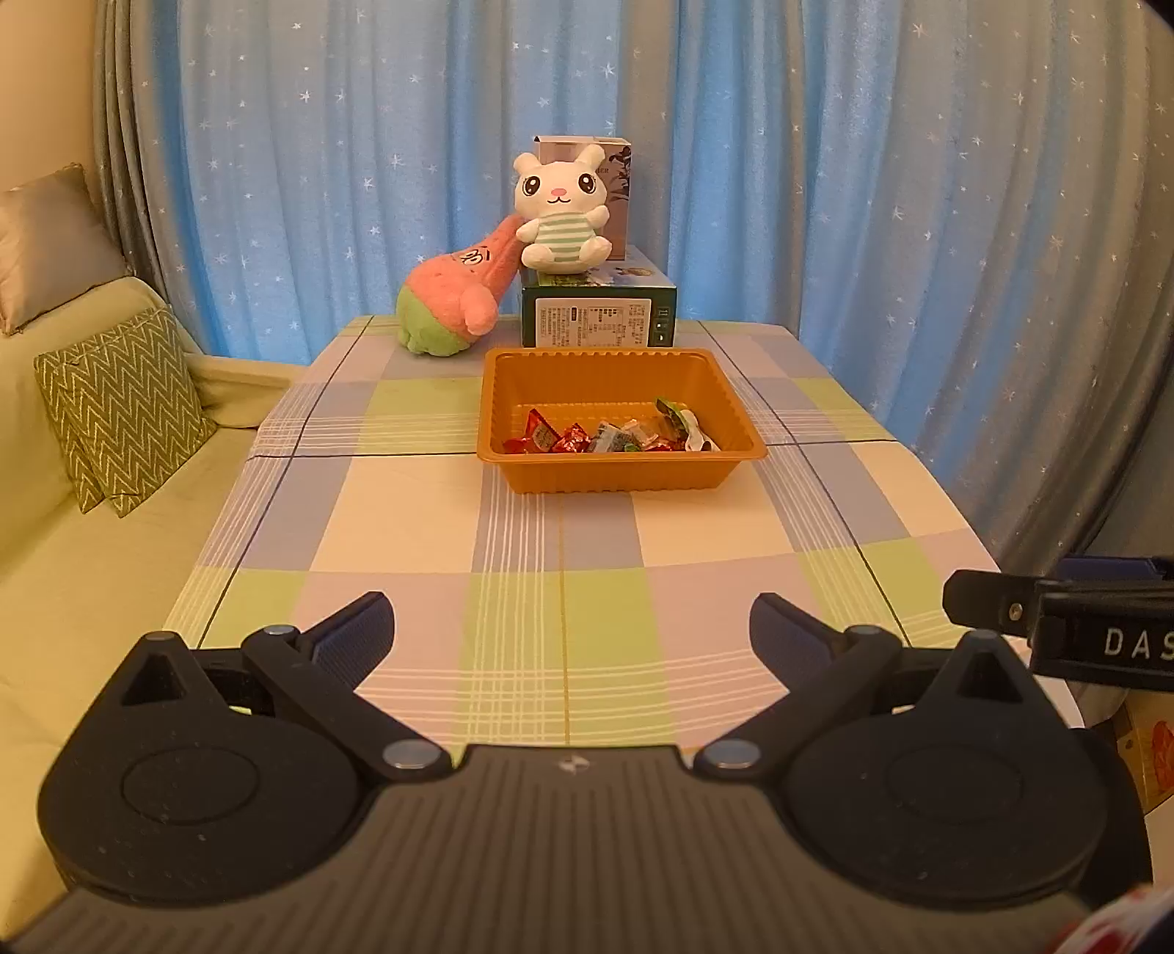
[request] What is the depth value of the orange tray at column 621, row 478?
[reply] I'd estimate 52.3 cm.
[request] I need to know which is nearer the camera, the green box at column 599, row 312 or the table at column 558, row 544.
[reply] The table, by the look of it.
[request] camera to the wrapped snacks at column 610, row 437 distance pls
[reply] Roughly 57.8 cm from the viewpoint.
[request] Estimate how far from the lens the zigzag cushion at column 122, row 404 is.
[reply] The camera is 90.7 cm from the zigzag cushion at column 122, row 404.
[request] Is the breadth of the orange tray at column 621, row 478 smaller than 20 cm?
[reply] No
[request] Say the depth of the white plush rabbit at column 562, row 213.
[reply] About 66.1 cm.
